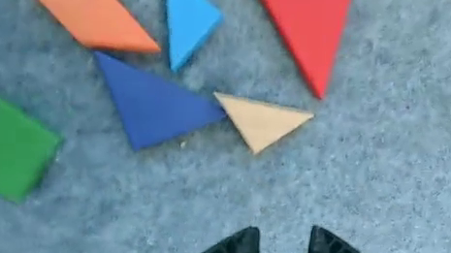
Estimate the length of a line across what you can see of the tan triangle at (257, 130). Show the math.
Physical size ~ 2.4 cm
Opposite edges: (253, 152), (264, 102)
Apparent size = sqrt((264 - 253)**2 + (152 - 102)**2) = 51 px
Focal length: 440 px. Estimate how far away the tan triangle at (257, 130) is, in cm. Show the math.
Depth = focal length * physical size / apparent size = 440 * 2.4 / 51 = 20.7 cm
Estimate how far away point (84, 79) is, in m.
0.204
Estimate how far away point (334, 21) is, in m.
0.206
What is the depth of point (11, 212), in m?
0.204
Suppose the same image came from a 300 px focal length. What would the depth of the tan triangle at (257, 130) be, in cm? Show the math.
Depth = focal length * physical size / apparent size = 300 * 2.4 / 51 = 14.1 cm
